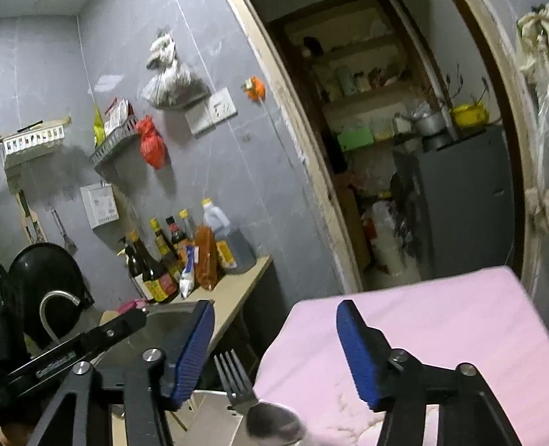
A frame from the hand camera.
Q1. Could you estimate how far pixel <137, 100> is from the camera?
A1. 0.781 metres

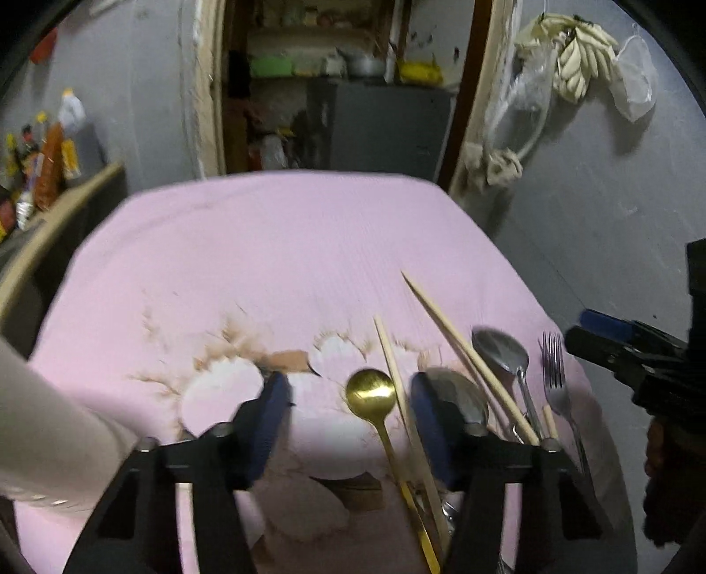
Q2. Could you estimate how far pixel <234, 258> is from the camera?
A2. 0.196 metres

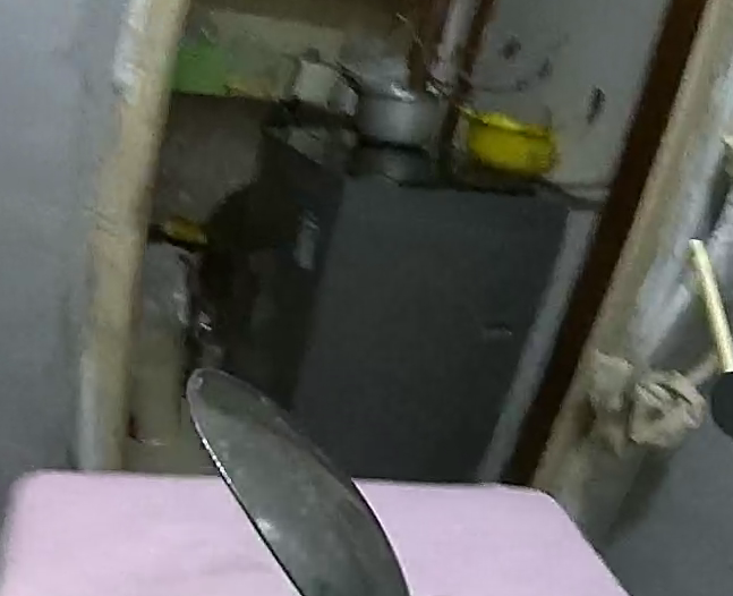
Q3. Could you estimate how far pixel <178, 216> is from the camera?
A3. 1.968 metres

